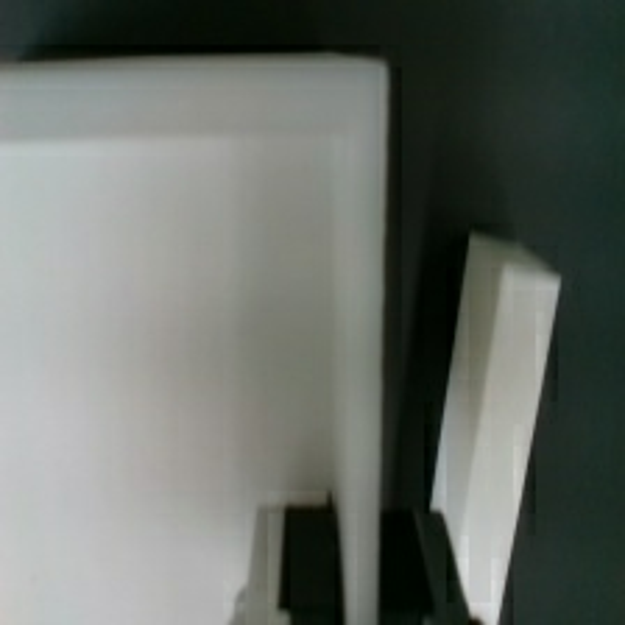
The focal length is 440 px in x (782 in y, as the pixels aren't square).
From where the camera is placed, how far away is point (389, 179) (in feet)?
0.566

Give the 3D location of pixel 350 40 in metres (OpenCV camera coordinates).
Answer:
(0.012, -0.056, 0.163)

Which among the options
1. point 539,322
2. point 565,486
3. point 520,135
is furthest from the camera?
point 565,486

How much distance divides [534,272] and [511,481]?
0.044 metres

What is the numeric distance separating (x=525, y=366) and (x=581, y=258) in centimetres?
4.9

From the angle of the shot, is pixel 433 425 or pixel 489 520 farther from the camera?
pixel 433 425

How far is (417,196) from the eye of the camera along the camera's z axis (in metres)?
0.174

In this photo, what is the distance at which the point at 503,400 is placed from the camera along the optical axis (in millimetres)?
158

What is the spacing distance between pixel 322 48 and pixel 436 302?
0.240ft

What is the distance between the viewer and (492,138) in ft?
0.562

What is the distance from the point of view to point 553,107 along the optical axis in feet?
0.558

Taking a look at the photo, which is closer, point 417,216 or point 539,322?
point 539,322

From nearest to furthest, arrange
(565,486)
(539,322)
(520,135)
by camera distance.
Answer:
(539,322), (520,135), (565,486)

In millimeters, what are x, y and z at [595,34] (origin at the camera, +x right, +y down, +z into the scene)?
(105, -58, 166)

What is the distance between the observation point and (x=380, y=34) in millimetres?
163

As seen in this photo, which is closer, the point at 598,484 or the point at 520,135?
the point at 520,135

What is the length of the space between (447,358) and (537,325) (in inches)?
1.61

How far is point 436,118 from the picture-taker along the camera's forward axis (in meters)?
0.169

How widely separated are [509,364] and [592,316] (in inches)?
2.24

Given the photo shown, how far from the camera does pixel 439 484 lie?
0.629 ft

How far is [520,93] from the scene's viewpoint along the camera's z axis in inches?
6.65

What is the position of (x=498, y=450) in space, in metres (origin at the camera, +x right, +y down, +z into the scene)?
(0.066, 0.029, 0.162)

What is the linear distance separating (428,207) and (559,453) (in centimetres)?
8.8
